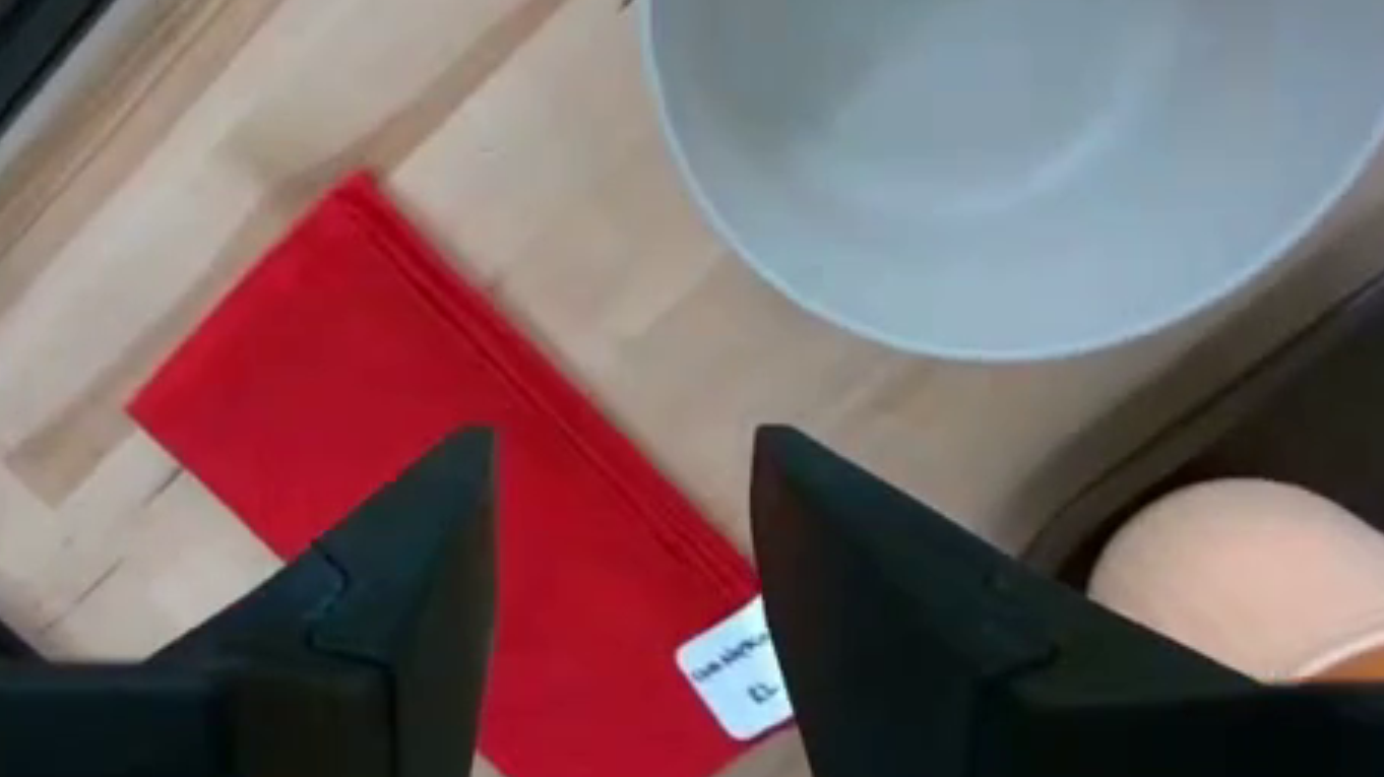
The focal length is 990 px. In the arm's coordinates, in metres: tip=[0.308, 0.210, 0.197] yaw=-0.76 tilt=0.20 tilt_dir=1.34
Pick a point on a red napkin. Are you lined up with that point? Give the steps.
Red napkin: pixel (391, 437)
Going straight down, the gripper lands at: (649, 255)
Error right in the picture ≈ -0.081 m
Error up in the picture ≈ -0.058 m
Picture right, in the arm's axes = (cos(yaw), sin(yaw)) = (cos(-0.76), sin(-0.76)) = (0.725, -0.689)
Picture up, in the arm's axes = (-sin(yaw), cos(yaw)) = (0.689, 0.725)
Move = error right × picture right + error up × picture up = -0.081 × (0.725, -0.689) + (-0.058) × (0.689, 0.725) = (-0.099, 0.014) m
Goal = tip + move = (0.308, 0.210) + (-0.099, 0.014) = (0.209, 0.224) m
Length of the move = √((-0.099)² + 0.014²) = 0.100 m
Lined up (within 0.02 m)? 0.100 ≥ 0.02, so no
